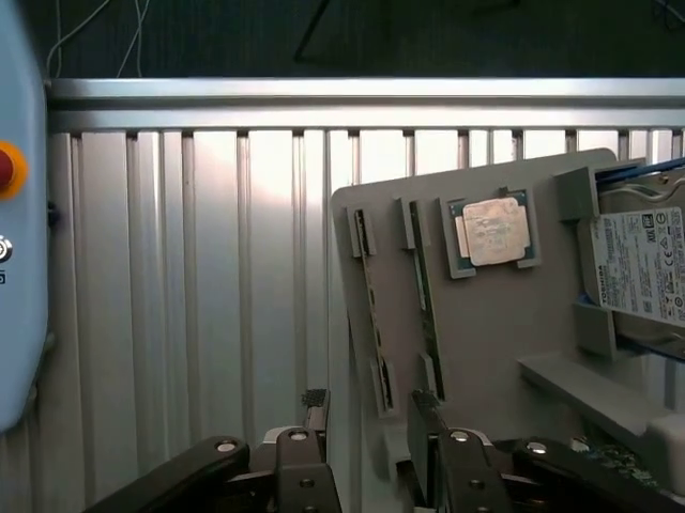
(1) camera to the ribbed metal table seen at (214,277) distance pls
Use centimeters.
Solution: 30.3
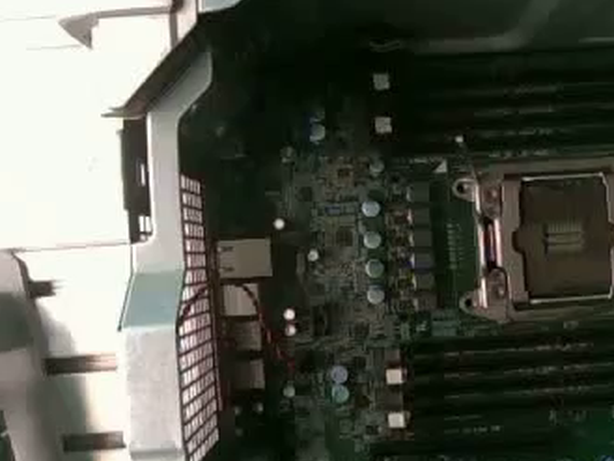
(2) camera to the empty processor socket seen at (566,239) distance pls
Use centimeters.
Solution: 34.0
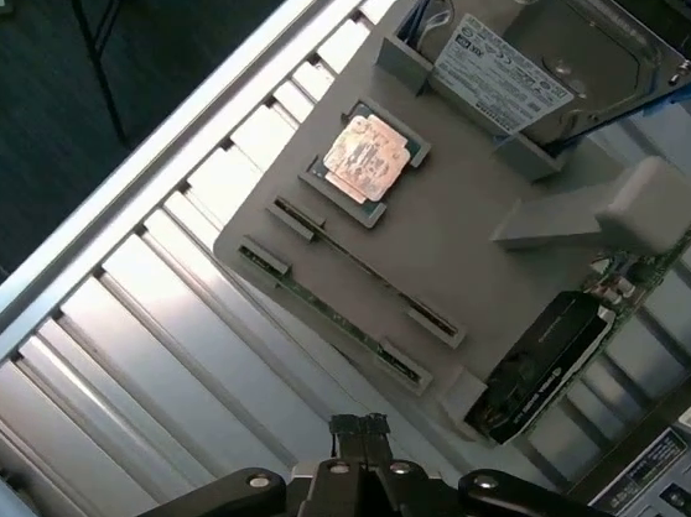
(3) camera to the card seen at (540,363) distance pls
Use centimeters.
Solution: 25.8
